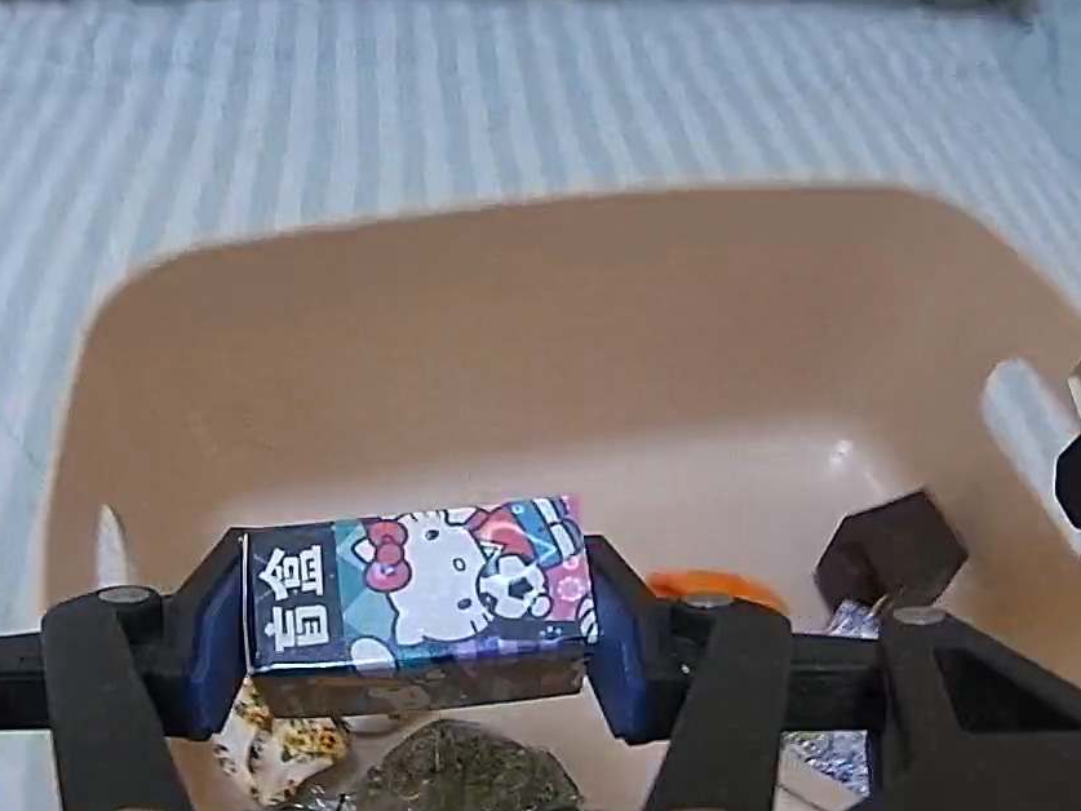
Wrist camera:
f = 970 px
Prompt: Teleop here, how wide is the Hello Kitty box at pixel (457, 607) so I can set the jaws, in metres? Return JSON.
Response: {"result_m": 0.027}

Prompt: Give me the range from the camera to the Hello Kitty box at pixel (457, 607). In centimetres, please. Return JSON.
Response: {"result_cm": 11.9}

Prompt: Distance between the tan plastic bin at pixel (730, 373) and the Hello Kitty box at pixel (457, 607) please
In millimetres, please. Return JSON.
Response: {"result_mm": 240}

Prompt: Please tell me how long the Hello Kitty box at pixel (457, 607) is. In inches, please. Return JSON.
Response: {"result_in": 1.7}

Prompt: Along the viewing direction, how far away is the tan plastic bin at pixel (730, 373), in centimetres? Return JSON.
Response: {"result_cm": 33.3}

